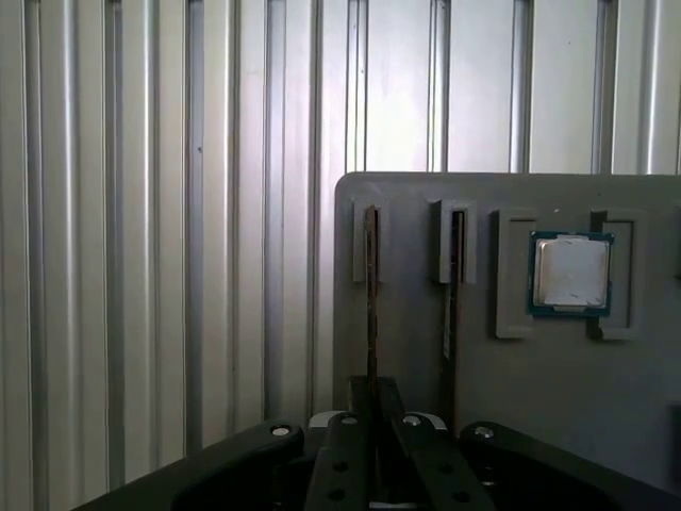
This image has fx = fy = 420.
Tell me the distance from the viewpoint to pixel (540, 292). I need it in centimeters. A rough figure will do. around 18 cm
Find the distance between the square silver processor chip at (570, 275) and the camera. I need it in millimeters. around 182 mm
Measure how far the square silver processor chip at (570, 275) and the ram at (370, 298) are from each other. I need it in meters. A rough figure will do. around 0.09 m
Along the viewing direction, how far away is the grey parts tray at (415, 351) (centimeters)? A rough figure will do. around 20 cm
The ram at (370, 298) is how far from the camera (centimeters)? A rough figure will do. around 19 cm
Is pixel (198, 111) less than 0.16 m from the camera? nope
